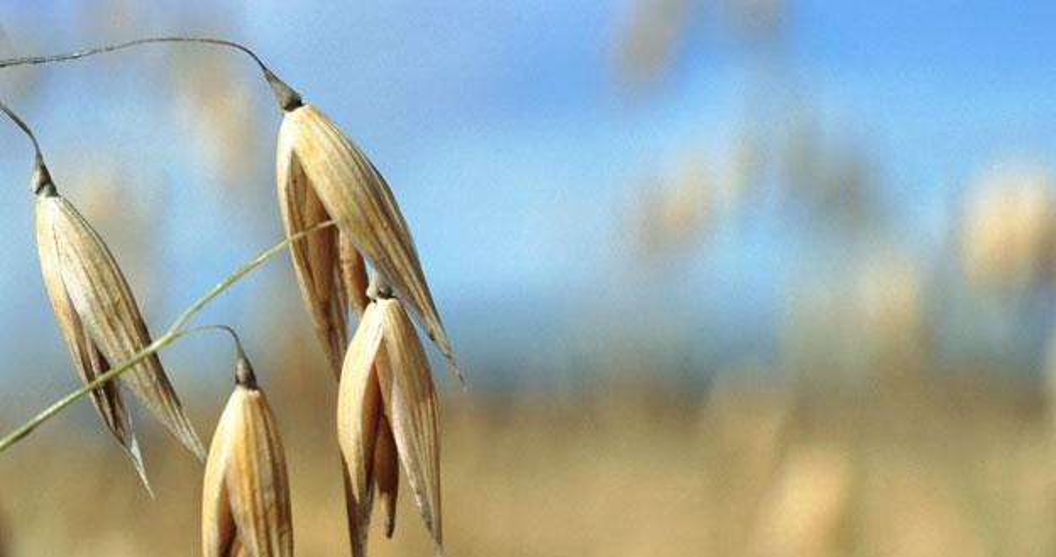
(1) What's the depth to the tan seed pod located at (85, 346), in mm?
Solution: It's 159 mm away.
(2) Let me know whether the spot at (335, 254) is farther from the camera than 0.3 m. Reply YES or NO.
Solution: NO
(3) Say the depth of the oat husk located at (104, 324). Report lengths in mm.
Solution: Depth: 157 mm.
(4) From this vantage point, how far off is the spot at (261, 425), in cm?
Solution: About 15.6 cm.
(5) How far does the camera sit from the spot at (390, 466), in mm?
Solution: The camera is 161 mm from the spot at (390, 466).
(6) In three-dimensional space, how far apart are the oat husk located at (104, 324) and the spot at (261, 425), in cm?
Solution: roughly 1.4 cm
